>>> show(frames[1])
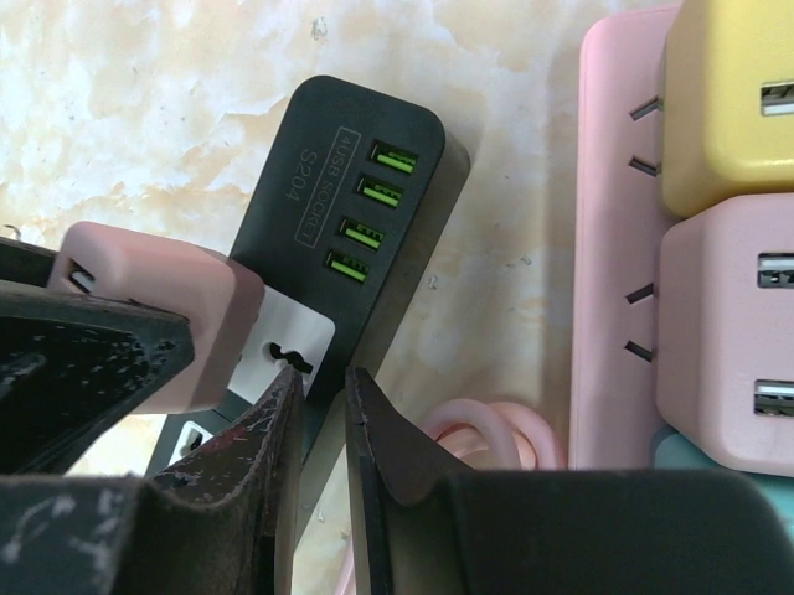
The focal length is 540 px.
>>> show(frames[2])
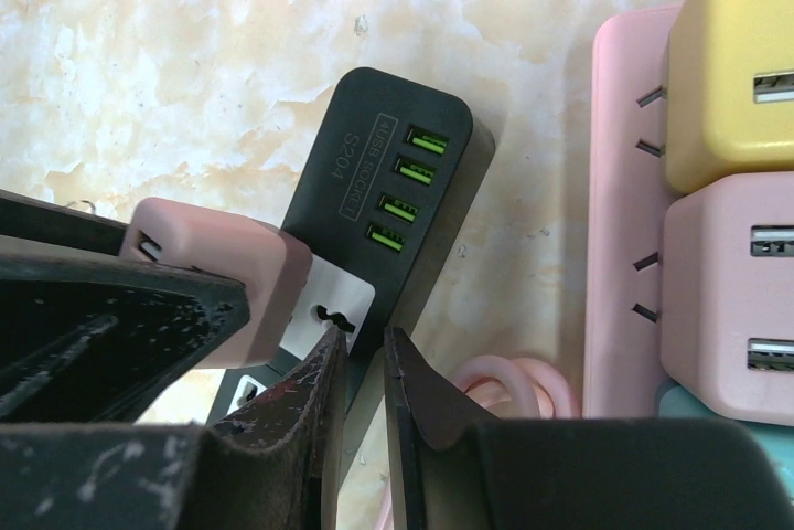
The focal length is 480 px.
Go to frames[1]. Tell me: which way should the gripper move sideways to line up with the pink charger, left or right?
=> left
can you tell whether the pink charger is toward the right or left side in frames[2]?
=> left
